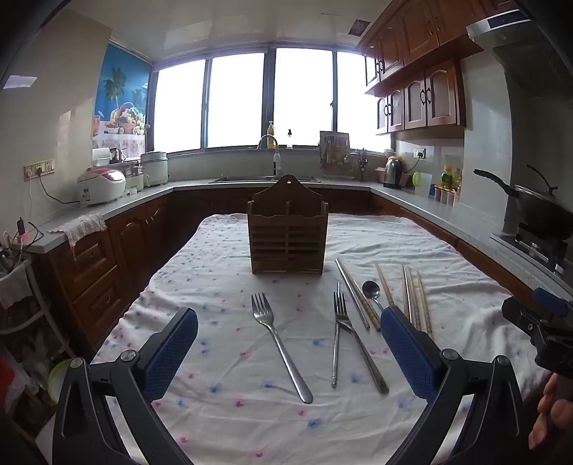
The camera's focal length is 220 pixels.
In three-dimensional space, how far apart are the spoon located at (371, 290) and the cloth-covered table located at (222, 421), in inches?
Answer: 11.7
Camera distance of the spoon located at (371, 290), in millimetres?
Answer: 349
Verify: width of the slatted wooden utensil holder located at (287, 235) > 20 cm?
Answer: No
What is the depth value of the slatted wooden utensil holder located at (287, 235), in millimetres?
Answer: 392
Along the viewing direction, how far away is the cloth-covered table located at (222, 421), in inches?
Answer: 5.8
